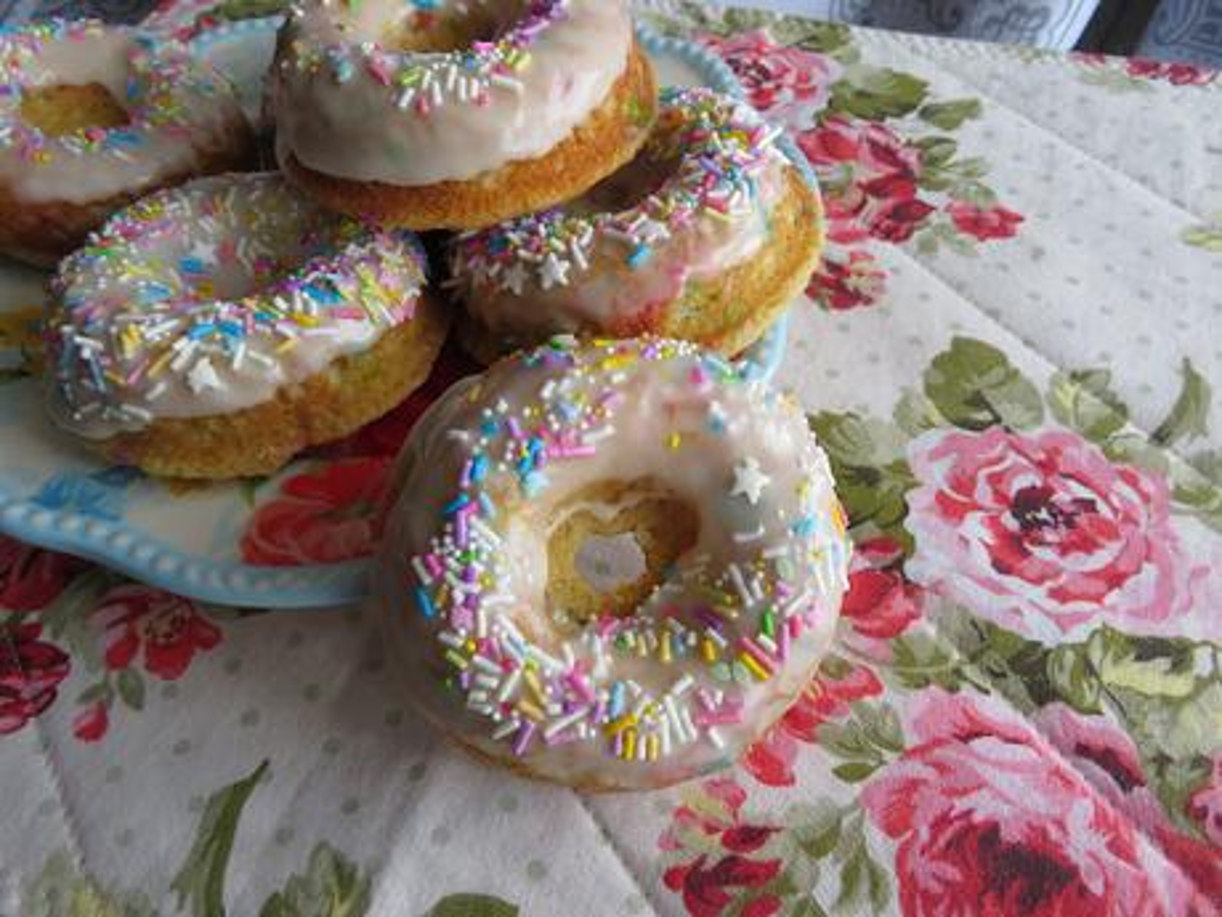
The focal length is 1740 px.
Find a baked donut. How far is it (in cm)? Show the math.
Position in the image: (609, 562)
Endpoints: (381, 620), (838, 503)
Size in pixels = √((838 - 381)² + (620 - 503)²) = 472 px
True size ≈ 8.0 cm
Depth = focal length × true size / size in pixels = 1740 × 8.0 / 472 = 29.5 cm
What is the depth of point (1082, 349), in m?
0.369
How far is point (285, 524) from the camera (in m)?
0.315
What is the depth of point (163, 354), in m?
0.316
